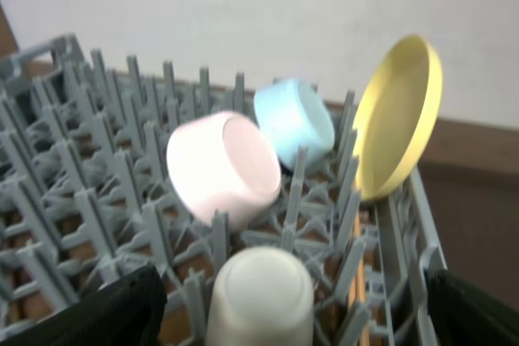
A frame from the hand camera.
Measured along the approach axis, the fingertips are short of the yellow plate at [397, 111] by 0.28 m.
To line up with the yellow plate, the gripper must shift right.
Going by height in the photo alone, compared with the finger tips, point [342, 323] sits lower.
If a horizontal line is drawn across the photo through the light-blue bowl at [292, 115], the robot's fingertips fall below it.
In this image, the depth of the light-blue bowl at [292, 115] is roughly 0.35 m.
